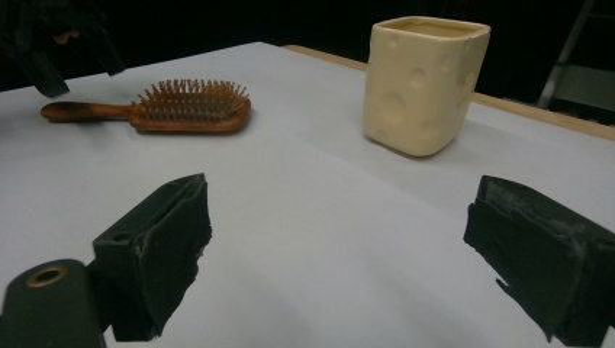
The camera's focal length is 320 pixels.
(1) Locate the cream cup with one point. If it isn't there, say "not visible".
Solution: (422, 83)
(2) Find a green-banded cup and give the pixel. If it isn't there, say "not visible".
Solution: not visible
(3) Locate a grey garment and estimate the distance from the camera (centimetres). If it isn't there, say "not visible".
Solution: not visible
